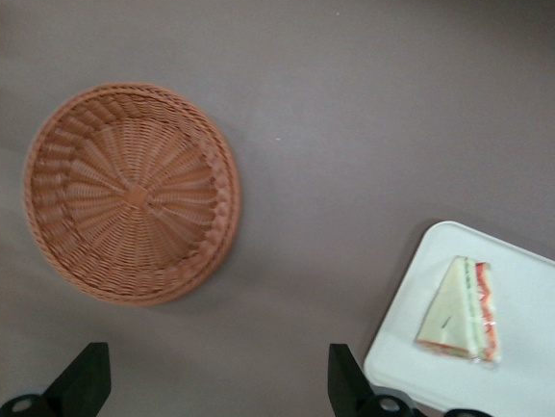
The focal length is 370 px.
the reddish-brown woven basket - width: 28.8 centimetres
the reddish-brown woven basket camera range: 52.6 centimetres
